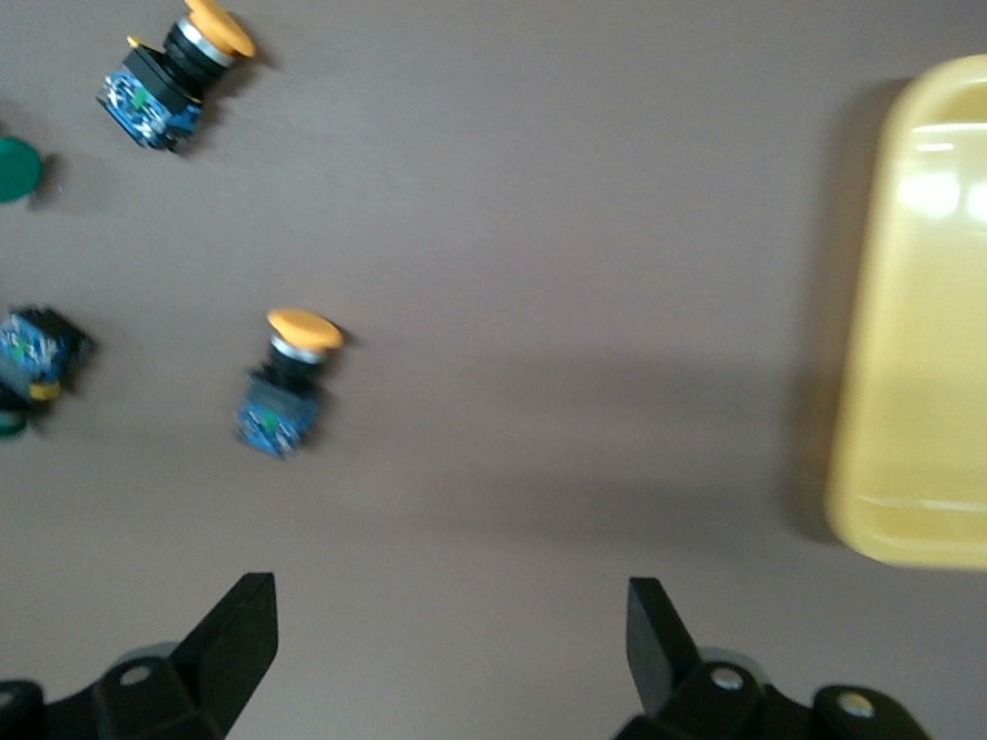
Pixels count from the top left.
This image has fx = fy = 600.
Prompt: Along its longest axis, how long is the yellow button at 310,332? A rough figure will do. Spell it out.
Response: forty-four millimetres

